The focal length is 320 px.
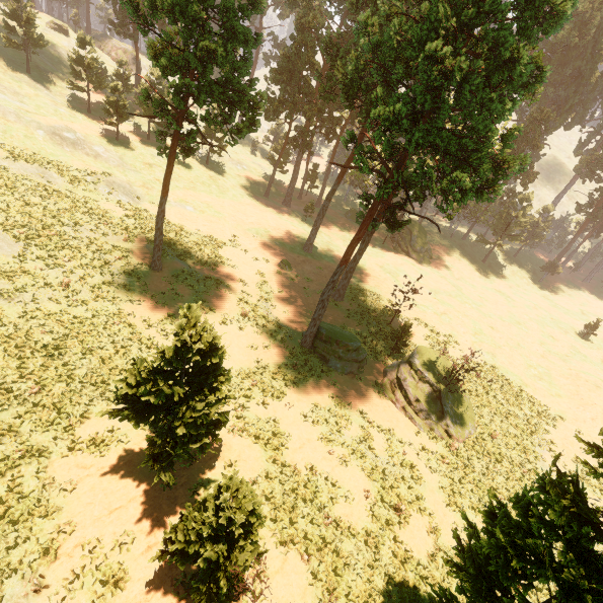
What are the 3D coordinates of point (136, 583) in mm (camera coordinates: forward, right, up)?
(11304, -5722, -9758)

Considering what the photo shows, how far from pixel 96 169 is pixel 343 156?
58.6 meters

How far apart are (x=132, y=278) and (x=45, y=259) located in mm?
5326

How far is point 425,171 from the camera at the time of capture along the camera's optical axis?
54.1ft

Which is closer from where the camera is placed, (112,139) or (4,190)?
(4,190)

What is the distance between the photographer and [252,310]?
2725 cm

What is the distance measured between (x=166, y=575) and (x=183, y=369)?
24.4ft

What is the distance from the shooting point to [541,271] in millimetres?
62840

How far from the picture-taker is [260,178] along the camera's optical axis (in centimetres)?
5847

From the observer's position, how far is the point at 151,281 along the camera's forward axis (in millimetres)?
25283

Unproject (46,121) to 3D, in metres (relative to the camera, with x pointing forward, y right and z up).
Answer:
(32.72, -25.91, 18.31)

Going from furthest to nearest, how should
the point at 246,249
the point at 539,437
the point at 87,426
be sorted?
the point at 246,249, the point at 539,437, the point at 87,426

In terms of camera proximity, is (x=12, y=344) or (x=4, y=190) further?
(x=4, y=190)

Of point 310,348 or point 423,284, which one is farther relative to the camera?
point 423,284

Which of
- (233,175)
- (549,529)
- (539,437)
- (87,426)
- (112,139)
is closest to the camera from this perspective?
(549,529)

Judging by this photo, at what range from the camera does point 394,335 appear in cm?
2902

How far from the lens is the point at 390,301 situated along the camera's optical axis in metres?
38.4

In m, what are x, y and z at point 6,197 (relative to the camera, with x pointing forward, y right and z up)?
(23.41, -21.37, 7.57)

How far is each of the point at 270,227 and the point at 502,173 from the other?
96.4 feet

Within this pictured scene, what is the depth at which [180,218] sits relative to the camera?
35.2 meters

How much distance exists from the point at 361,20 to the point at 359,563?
2542cm

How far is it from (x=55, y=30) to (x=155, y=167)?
4043cm

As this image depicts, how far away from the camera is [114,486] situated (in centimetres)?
1379
